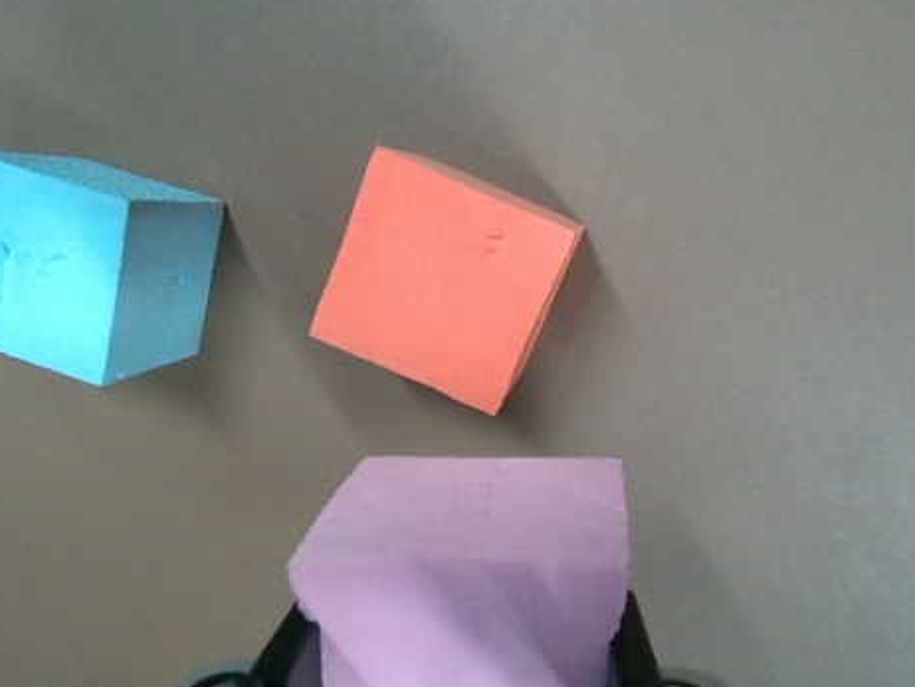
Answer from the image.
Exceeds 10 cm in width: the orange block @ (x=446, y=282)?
No.
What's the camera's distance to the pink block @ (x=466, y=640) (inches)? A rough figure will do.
It's roughly 5 in from the lens.
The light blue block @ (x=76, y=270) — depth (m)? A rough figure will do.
It's about 0.24 m away.
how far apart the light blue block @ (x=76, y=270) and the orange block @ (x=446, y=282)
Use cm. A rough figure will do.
Close to 12 cm.
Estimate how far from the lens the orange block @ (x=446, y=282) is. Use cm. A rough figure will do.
The camera is 22 cm from the orange block @ (x=446, y=282).
